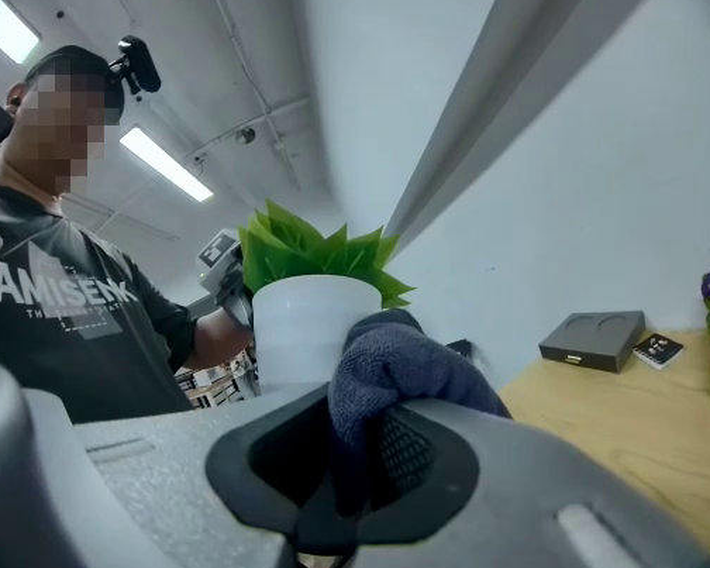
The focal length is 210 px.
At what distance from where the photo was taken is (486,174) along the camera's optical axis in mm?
620

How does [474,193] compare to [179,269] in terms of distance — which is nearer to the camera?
[474,193]

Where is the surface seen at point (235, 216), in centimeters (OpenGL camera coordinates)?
(-194.2, 110.3, -311.3)

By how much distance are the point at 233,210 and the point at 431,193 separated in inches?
129.61

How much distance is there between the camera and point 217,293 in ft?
0.851

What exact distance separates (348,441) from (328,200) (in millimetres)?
3371

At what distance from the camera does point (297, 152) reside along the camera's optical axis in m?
2.386

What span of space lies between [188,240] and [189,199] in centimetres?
92.5

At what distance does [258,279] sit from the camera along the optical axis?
16.6cm

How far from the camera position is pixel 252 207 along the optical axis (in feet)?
10.276

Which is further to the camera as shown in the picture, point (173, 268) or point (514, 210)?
point (173, 268)

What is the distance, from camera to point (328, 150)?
1.981 meters

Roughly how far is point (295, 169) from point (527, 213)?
9.397ft

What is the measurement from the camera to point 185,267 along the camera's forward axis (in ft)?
10.032

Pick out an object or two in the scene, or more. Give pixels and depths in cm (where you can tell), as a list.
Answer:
- bunched cloth (392, 362): 7.9 cm
- pot (307, 326)

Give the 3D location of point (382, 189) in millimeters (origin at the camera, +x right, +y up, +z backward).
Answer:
(162, 555, -1182)

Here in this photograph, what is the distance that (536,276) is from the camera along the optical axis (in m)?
0.601
